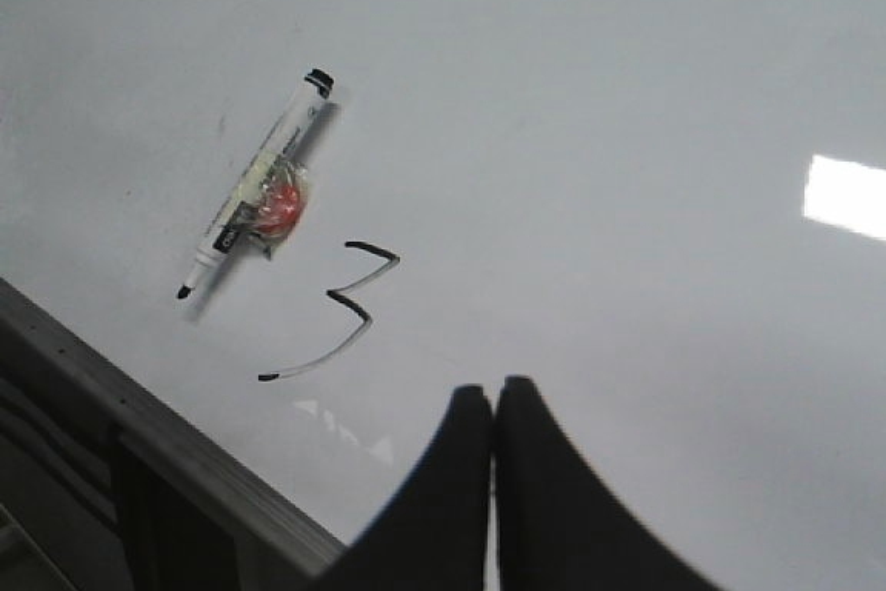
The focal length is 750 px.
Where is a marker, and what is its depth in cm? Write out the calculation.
Location: (309, 97)
Edges: (183, 297), (325, 72)
Span in the image = sqrt((325 - 183)^2 + (297 - 72)^2) = 266 px
True span ≈ 14.1 cm
Distance from the camera = focal length * true span / span in the image = 750 * 14.1 / 266 = 39.8 cm
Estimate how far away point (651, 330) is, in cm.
31.2
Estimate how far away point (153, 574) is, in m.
0.595
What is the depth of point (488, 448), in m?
0.092
